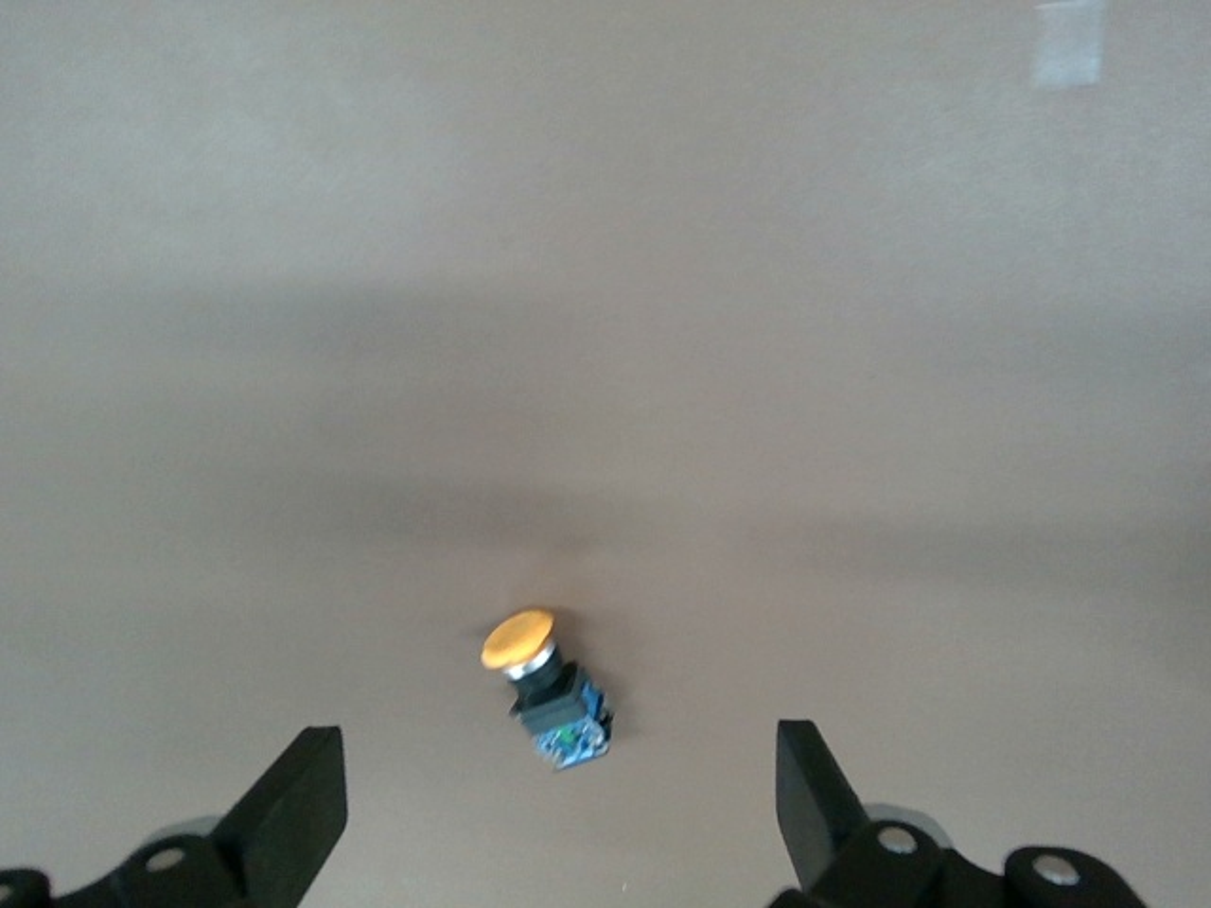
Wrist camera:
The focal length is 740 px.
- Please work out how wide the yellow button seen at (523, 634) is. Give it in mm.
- 38 millimeters or so.
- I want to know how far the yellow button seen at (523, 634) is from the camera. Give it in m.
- The depth is 0.362 meters.
